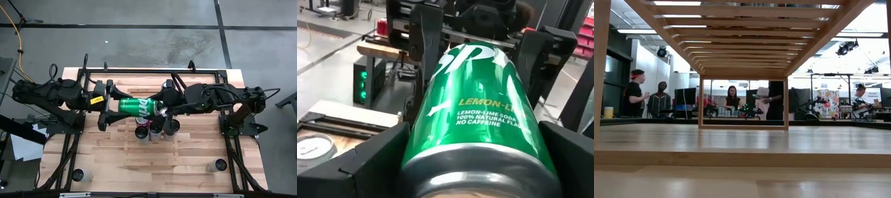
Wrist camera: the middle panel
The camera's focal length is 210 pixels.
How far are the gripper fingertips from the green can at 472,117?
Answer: 3.3 centimetres
